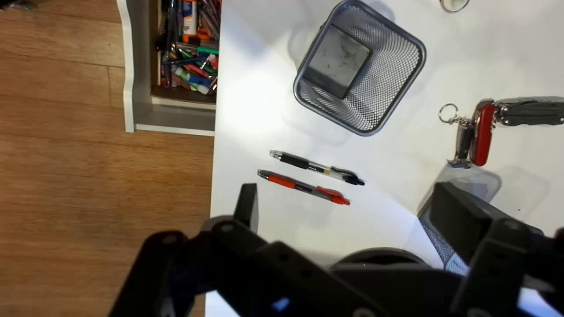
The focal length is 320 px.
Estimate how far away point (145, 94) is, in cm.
69.9
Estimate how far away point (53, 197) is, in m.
1.273
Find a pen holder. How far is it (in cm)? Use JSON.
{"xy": [363, 62], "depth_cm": 39.9}
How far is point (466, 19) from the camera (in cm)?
39.1
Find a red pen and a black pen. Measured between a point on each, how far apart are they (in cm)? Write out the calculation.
Red pen: pixel (332, 195), depth: about 46.5 cm
Black pen: pixel (345, 175), depth: about 45.5 cm
Gap in the image plane: about 3.4 cm
Depth gap = 46.5 - 45.5 = 1.0 cm
Total distance = sqrt(gap in the image plane^2 + depth gap^2) = sqrt(3.4^2 + 1.0^2) = 3.5 cm
